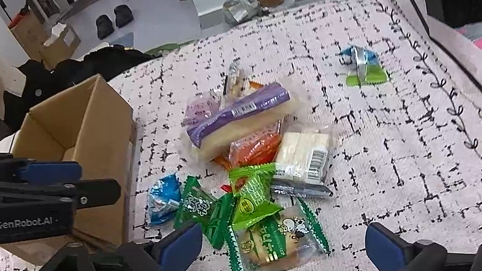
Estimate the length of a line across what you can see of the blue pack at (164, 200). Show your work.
Physical size ≈ 4.4 cm
Opposite edges: (162, 177), (166, 221)
Size in the image = √((166 − 162)² + (221 − 177)²) = 44 px
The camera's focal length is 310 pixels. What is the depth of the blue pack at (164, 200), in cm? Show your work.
Distance = focal length × physical size ÷ size in the image = 310 × 4.4 ÷ 44 = 31.0 cm
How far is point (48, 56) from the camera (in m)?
1.440
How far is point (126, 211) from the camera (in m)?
0.319
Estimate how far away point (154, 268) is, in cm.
7.6
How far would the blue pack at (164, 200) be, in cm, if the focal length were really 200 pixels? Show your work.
Distance = focal length × physical size ÷ size in the image = 200 × 4.4 ÷ 44 = 20.0 cm
